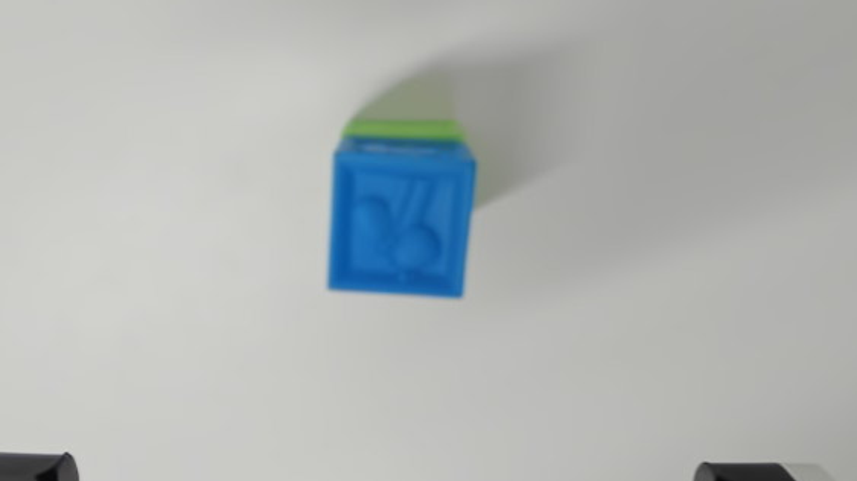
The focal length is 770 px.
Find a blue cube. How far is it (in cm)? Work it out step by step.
Location: (405, 189)
Endpoints: (332, 212), (469, 219)
Span in pixels = sqrt((469 - 332)^2 + (219 - 212)^2) = 137 px
Actual span ≈ 5.2 cm
Depth = focal length * actual span / span in pixels = 770 * 5.2 / 137 = 29.2 cm
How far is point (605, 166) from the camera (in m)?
0.389
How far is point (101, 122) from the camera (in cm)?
38.6
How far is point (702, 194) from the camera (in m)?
0.393
